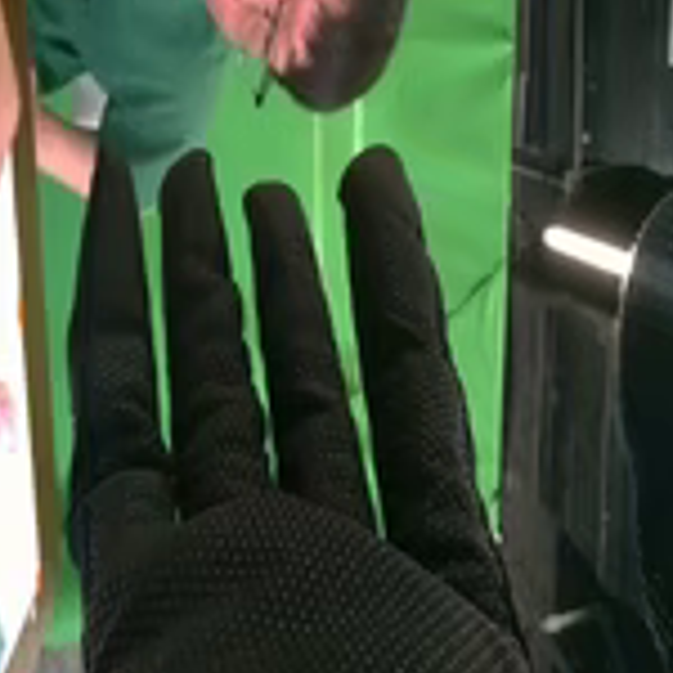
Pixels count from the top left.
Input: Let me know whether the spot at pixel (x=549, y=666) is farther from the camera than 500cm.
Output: no
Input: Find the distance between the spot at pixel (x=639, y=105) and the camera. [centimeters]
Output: About 235.1cm from the camera.
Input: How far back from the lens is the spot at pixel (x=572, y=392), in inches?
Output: Around 110.8in.
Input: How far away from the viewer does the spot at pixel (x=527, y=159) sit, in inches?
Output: Roughly 123.0in from the viewpoint.
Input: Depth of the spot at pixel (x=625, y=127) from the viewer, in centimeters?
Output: Its depth is about 243.3cm.
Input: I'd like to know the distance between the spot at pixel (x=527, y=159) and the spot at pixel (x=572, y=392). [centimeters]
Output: Looks like 82.7cm.
